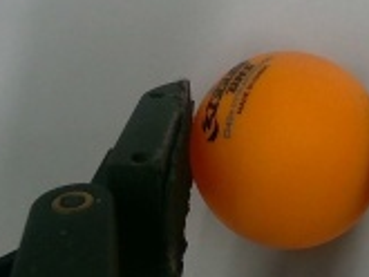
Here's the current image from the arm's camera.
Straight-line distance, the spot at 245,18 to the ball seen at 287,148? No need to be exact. 62 mm.
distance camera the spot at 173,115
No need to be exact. 87 mm.
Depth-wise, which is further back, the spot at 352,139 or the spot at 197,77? The spot at 197,77.
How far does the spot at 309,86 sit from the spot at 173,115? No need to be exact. 25 mm.
